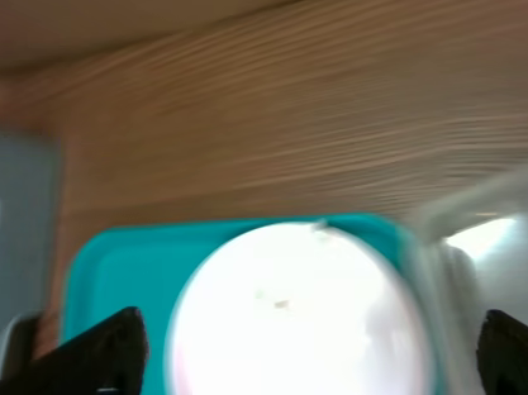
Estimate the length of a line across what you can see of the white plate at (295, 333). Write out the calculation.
Actual span ≈ 17.7 cm
Opposite edges: (172, 316), (419, 316)
Apparent span = 419 − 172 = 247 px
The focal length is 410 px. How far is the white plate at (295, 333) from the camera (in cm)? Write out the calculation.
Depth = focal length × actual span / apparent span = 410 × 17.7 / 247 = 29.4 cm
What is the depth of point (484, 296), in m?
0.262
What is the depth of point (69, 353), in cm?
7.0
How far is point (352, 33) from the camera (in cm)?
33.5
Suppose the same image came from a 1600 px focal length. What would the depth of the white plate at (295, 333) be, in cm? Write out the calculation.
Depth = focal length × actual span / apparent span = 1600 × 17.7 / 247 = 114.7 cm
